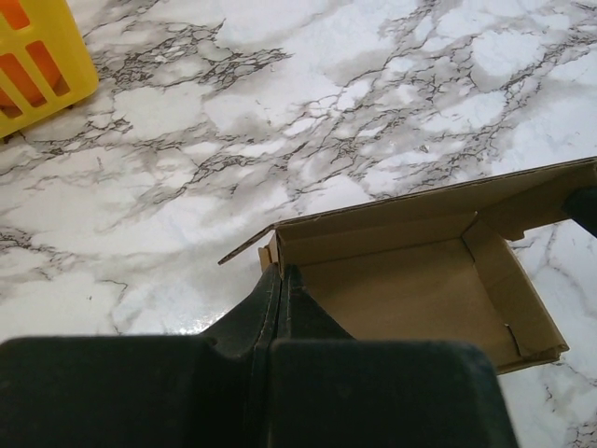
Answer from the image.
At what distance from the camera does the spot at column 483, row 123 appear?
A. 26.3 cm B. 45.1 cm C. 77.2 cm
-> A.
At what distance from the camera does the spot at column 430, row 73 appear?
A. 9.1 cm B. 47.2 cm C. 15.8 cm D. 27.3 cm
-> D.
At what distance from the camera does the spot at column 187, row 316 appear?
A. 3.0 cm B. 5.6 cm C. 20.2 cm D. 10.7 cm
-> C.
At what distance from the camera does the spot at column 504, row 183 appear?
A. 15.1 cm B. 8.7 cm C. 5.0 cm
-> A.
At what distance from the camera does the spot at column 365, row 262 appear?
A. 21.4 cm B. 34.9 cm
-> A.
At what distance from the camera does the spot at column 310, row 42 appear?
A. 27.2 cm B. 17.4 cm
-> A.
